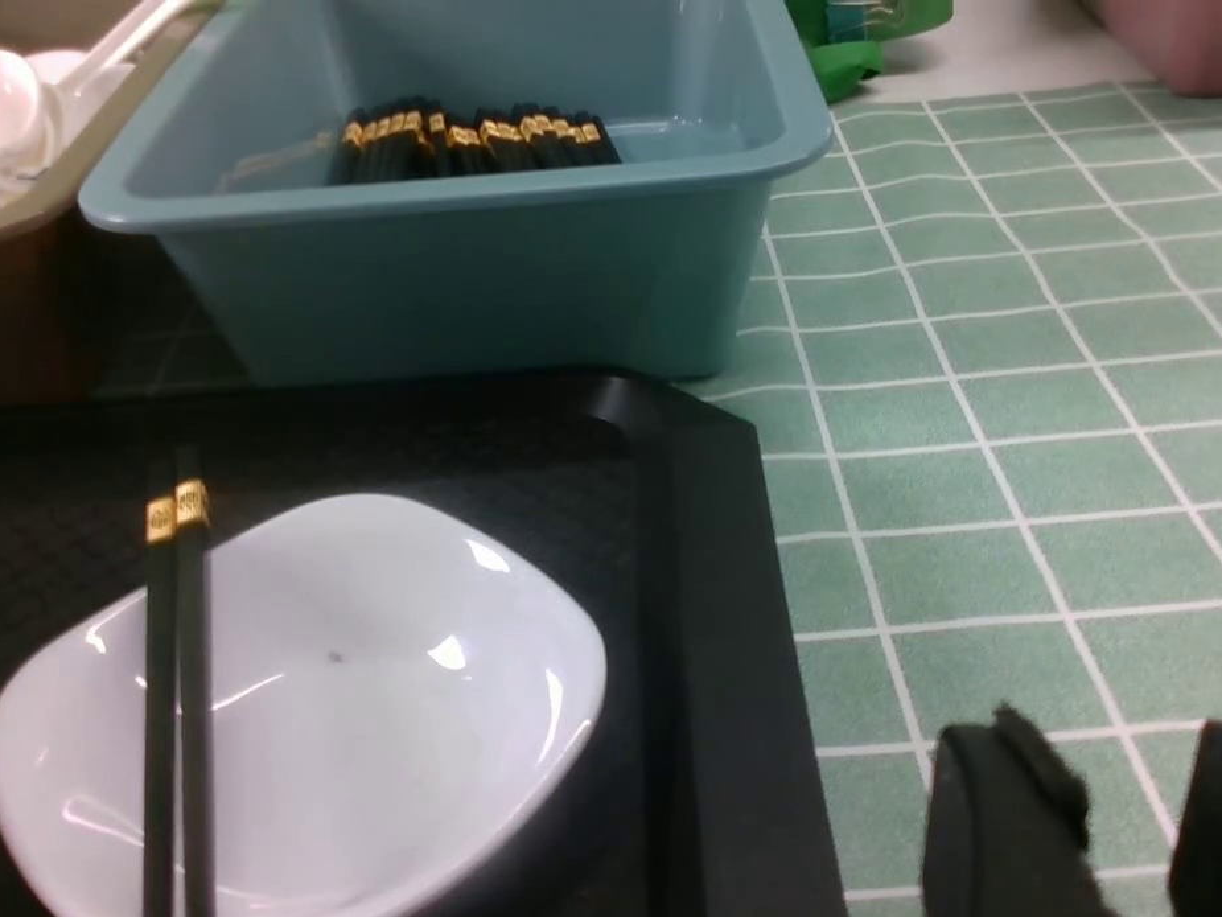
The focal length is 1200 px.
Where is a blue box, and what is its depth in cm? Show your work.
Pixel: (473, 278)
Edges: (81, 192), (770, 192)
Span in the image = 770 - 81 = 689 px
Real span ~ 21.1 cm
Distance = focal length * real span / span in the image = 1200 * 21.1 / 689 = 36.7 cm
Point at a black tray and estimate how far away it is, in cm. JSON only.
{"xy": [708, 595], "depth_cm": 29.2}
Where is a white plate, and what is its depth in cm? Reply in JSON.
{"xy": [379, 687], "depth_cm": 30.9}
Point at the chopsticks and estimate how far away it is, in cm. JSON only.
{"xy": [194, 690], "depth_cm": 30.0}
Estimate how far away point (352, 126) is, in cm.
58.9
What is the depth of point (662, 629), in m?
0.325
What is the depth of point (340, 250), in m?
0.369
